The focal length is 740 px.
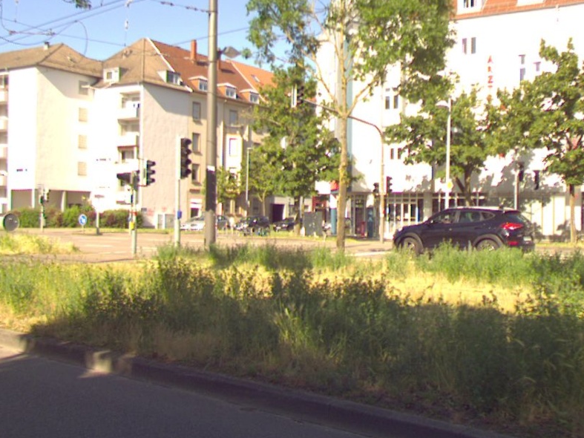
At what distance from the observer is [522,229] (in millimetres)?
21001

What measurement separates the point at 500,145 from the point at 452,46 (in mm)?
17482

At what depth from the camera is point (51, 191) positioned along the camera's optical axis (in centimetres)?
7167

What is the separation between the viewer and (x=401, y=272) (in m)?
15.1

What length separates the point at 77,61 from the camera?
249 feet

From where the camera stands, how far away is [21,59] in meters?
76.3

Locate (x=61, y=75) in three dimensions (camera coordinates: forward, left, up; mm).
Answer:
(72403, 22274, 13586)

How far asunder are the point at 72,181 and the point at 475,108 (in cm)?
4658

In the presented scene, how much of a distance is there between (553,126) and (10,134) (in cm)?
5640

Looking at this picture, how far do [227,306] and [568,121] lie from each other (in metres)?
24.6

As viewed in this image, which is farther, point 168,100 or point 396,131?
point 168,100

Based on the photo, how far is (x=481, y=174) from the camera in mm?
40616

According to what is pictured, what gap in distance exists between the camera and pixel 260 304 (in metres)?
8.86

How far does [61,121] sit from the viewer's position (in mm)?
72454

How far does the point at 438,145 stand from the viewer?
4204 cm

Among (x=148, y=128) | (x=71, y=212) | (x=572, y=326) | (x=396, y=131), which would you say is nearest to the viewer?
(x=572, y=326)

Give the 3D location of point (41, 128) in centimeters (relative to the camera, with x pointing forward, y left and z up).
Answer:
(7063, 2351, 837)

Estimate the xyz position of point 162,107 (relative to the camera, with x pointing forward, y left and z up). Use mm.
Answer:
(74464, 12856, 10910)

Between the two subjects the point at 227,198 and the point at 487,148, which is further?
the point at 227,198

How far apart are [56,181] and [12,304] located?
66.3 meters

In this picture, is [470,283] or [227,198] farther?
[227,198]

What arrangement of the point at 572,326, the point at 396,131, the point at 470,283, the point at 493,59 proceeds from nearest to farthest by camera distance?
the point at 572,326 < the point at 470,283 < the point at 396,131 < the point at 493,59

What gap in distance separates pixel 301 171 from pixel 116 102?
40.1 m
